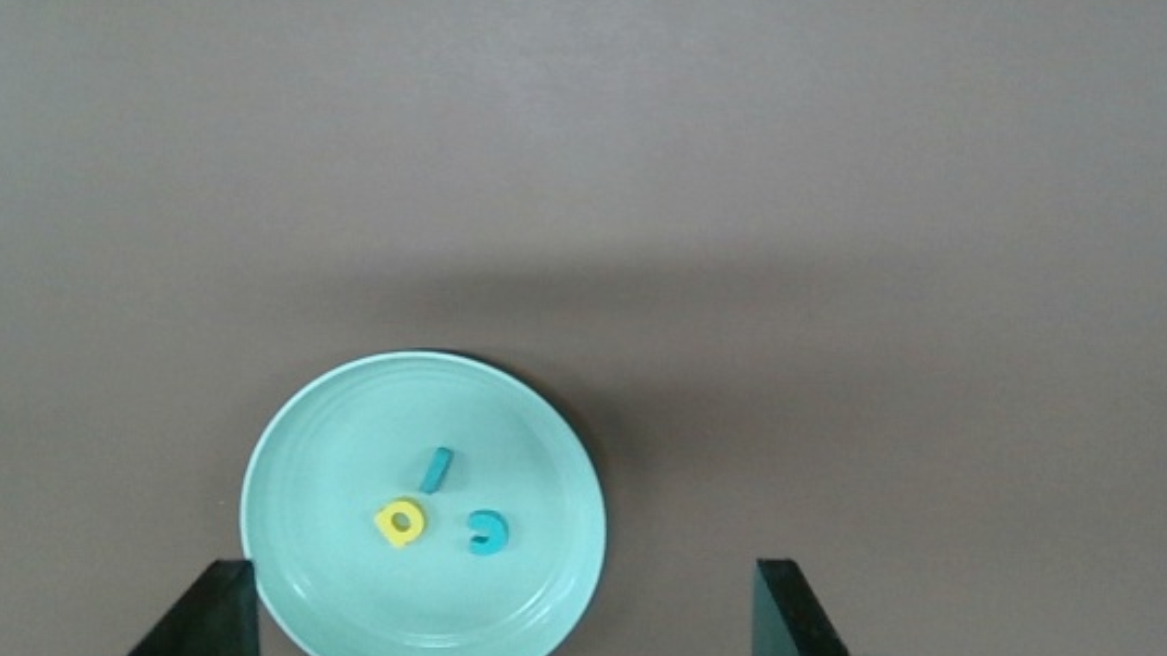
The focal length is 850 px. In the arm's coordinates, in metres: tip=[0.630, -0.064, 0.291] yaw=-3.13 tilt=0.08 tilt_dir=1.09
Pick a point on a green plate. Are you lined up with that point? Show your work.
Green plate: pixel (305, 578)
Going straight down, the gripper lands at: (564, 285)
Offset right in the image: about -0.150 m
Offset up in the image: about -0.164 m
Image right, in the arm's axes = (cos(yaw), sin(yaw)) = (cos(-3.13), sin(-3.13)) = (-1.000, -0.012)
Image up, in the arm's axes = (-sin(yaw), cos(yaw)) = (0.012, -1.000)
Move = offset right * image right + offset up * image up = -0.150 * (-1.000, -0.012) + (-0.164) * (0.012, -1.000) = (0.148, 0.166) m
Goal = tip + move = (0.630, -0.064) + (0.148, 0.166) = (0.778, 0.102) m
Length of the move = sqrt(0.148^2 + 0.166^2) = 0.222 m
Lined up (within 0.02 m)? 0.222 >= 0.02, so no
